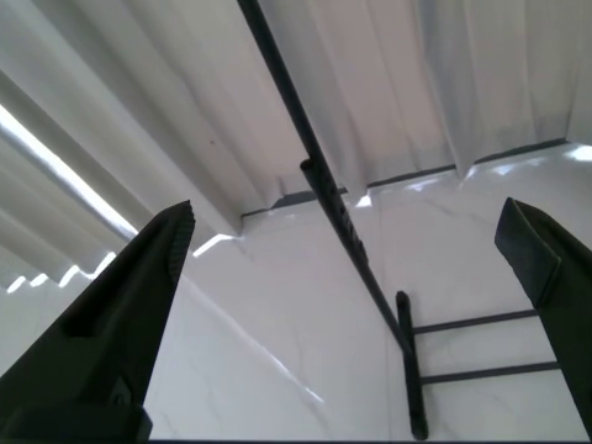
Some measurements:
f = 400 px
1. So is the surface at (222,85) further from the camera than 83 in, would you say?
No
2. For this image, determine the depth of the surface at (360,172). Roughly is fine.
1.49 m from the camera.
